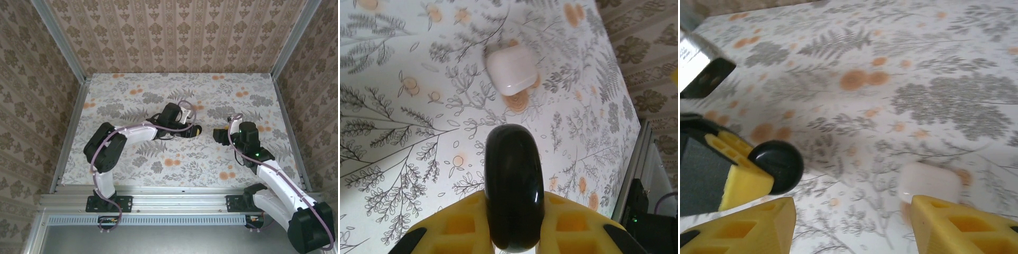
the black disc located at <513, 185> depth estimate:
67 mm
point <544, 79>-the case located at <512, 68> closer to camera:
the case located at <512, 68>
straight-line distance the case located at <512, 68> to point <577, 112>:
152 mm
far object point <574, 60> vs point <469, 203>:
point <574, 60>
range the black disc located at <513, 185> to point <574, 60>:
309 mm
